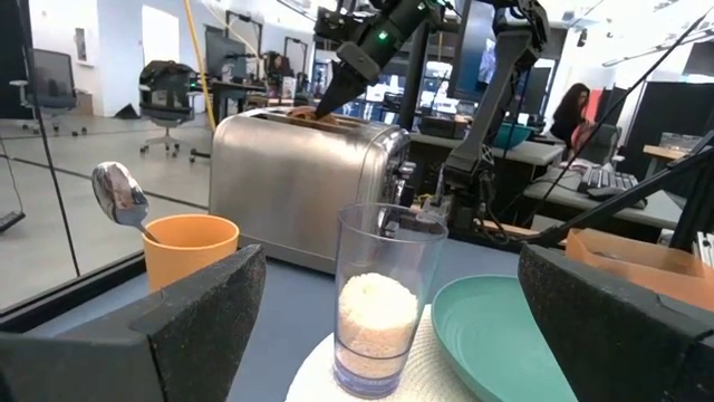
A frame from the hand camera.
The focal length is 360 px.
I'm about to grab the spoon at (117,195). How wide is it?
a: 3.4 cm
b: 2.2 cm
a

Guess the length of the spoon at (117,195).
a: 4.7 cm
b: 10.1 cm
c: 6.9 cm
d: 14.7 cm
c

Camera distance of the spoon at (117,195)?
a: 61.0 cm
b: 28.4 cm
b

